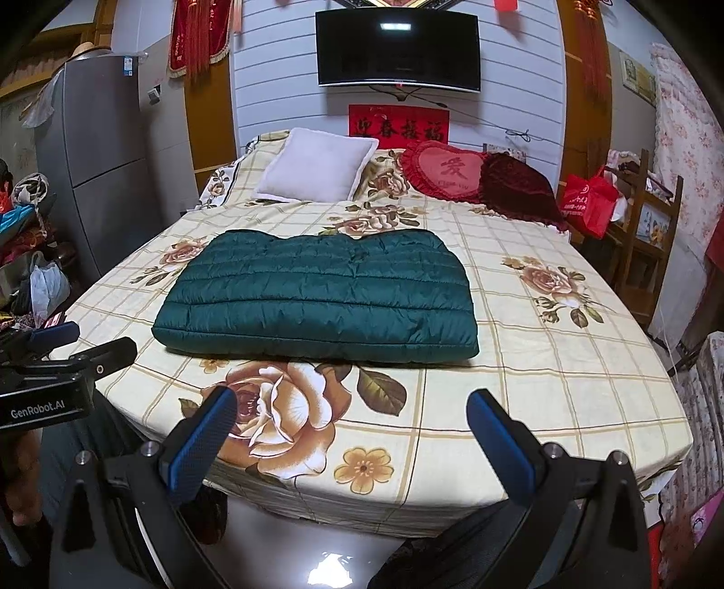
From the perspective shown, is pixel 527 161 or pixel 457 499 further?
pixel 527 161

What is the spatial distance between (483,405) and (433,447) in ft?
0.633

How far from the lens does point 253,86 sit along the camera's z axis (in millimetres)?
1028

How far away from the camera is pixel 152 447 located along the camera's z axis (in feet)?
0.207

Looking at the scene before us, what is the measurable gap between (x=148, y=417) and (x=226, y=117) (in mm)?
1502

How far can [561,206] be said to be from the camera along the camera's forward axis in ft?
3.413

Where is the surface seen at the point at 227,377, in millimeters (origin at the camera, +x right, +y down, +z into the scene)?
(-159, 89, 328)

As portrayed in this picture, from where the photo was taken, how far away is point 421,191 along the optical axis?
3.699 ft

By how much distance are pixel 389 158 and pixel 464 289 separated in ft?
3.354

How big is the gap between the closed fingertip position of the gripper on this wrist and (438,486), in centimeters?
18.0

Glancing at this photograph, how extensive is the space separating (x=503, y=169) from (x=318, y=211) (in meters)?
0.895

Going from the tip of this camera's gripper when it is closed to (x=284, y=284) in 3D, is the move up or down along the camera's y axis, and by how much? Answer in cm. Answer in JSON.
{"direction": "up", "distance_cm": 6.7}

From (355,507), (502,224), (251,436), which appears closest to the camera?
(355,507)

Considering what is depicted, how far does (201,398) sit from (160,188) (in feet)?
5.993

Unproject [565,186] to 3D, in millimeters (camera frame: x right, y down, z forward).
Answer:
(1122, -640, 1013)

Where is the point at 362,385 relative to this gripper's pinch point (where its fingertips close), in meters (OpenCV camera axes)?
(0.013, 0.054, 0.192)

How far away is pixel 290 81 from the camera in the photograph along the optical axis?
1005 mm

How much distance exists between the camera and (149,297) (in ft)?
1.604

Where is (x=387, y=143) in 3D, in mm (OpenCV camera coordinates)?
(180, -793, 1155)

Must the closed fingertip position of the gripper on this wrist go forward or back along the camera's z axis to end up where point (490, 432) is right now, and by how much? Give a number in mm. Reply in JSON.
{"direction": "back", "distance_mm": 45}

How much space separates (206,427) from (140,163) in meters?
1.688

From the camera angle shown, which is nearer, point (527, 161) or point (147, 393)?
point (147, 393)

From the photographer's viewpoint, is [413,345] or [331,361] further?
[331,361]

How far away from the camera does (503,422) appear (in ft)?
0.264

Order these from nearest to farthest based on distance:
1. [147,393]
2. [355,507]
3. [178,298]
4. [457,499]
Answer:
1. [457,499]
2. [355,507]
3. [147,393]
4. [178,298]

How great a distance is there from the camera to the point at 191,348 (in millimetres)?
337

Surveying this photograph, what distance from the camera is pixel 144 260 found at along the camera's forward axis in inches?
25.50
